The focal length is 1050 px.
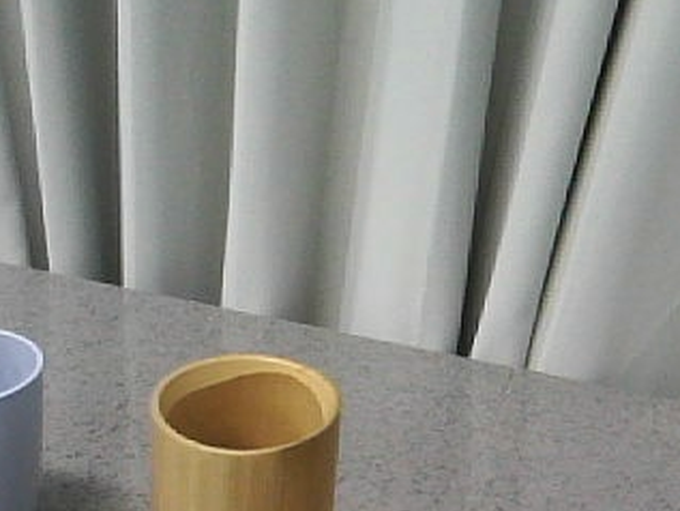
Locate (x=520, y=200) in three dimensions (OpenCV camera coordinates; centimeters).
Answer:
(12.3, -3.7, 71.8)

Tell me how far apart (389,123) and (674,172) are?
0.195 m

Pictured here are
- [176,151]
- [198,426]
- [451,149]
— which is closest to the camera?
[198,426]

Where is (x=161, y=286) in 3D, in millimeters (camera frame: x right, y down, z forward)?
(-143, 25, 857)

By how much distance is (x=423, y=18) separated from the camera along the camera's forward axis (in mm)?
700

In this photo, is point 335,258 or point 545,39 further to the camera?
point 335,258

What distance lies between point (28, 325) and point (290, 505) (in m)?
0.401

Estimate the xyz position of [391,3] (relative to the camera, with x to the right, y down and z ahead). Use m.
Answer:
(0.034, -0.166, 0.713)

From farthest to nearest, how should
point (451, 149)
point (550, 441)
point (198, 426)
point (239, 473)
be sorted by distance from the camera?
point (451, 149) → point (550, 441) → point (198, 426) → point (239, 473)

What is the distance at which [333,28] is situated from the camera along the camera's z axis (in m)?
0.753

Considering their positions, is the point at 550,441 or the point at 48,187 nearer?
the point at 550,441

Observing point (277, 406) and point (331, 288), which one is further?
point (331, 288)

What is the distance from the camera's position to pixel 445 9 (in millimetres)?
689

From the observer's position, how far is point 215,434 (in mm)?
481

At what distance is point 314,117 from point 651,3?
247mm

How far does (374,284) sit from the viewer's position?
78.6 centimetres

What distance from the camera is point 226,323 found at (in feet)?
2.603

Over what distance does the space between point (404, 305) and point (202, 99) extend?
0.709 ft

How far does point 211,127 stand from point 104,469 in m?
0.302

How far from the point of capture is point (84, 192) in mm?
847

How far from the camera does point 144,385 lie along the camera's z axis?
0.703 meters

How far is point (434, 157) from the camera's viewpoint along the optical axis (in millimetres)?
724

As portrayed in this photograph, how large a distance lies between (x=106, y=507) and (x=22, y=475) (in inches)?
3.07
